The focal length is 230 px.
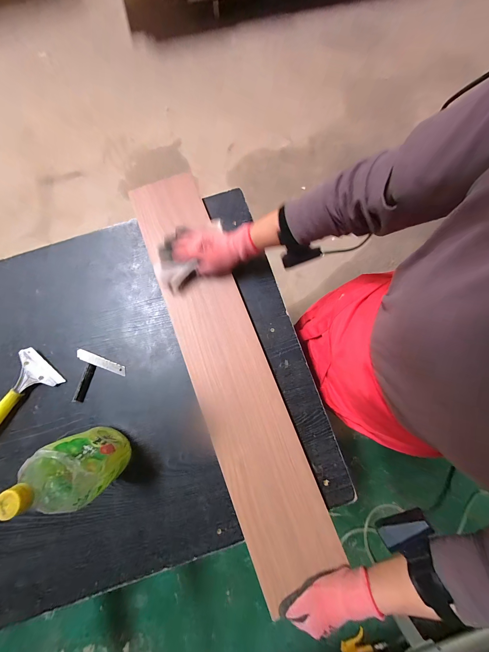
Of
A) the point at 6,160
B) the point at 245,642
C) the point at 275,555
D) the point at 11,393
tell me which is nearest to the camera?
the point at 275,555

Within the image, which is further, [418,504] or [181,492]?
[418,504]

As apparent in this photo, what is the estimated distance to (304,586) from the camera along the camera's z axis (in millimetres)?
356

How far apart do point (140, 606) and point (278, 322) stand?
1.564 meters

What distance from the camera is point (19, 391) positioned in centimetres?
45.0

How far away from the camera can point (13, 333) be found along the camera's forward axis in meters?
0.485

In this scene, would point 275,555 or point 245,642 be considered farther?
point 245,642

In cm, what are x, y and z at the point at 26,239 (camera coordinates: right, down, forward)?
(-141.8, -56.2, 150.3)

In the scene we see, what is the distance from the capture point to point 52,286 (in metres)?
0.497

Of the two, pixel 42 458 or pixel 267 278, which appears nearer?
pixel 42 458

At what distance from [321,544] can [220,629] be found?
1.253 m

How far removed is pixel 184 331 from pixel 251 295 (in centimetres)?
15.5

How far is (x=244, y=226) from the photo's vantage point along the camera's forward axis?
1.400ft

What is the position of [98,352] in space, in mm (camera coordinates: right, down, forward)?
(-296, 53, 468)

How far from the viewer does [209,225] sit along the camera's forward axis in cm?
47.9

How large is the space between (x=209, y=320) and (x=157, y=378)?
0.156 m

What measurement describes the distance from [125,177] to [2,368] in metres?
1.422

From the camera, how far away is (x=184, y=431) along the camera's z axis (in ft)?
1.424

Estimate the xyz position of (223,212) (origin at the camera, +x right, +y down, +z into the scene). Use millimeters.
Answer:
(-47, -262, 531)

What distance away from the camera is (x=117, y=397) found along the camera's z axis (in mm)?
451

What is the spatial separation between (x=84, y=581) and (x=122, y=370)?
1.201 ft

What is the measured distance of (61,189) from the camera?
1.538 meters

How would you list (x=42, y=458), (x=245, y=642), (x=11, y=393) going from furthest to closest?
(x=245, y=642) > (x=11, y=393) > (x=42, y=458)
